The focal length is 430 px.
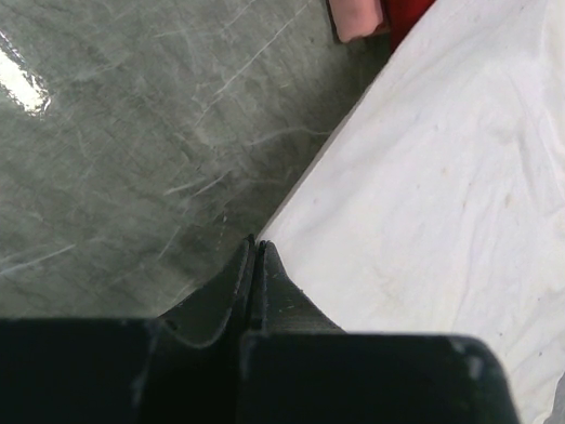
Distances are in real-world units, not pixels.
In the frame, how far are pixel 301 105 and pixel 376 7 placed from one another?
7.1 cm

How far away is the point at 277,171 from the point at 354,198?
6.2 centimetres

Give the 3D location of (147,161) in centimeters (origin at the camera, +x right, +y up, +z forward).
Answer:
(-6.6, 2.5, 20.7)

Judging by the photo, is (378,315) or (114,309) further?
(378,315)

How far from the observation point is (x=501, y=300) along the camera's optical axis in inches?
18.76

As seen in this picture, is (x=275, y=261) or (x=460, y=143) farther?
(x=460, y=143)

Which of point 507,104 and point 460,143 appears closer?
point 460,143

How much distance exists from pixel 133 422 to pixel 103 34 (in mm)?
191

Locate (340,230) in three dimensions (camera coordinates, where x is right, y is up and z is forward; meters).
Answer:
(0.039, -0.012, 0.285)

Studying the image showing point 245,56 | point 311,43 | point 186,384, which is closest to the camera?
point 186,384

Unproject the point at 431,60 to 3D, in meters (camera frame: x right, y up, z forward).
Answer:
(0.105, 0.107, 0.295)

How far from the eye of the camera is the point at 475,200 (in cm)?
40.4

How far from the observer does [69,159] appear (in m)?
0.18

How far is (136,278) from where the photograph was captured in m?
0.21

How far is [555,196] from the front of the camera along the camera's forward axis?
0.51 meters

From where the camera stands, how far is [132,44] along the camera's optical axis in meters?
0.19

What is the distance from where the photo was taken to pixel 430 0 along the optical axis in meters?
0.24

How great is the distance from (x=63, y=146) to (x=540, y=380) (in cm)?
68.9

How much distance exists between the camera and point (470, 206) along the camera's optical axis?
39.9 centimetres

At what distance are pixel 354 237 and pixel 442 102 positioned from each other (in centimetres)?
13.9

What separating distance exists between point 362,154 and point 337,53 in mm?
67

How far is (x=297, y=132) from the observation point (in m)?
0.26

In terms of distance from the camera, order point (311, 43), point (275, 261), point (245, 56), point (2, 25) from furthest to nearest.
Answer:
point (311, 43) > point (245, 56) > point (2, 25) > point (275, 261)
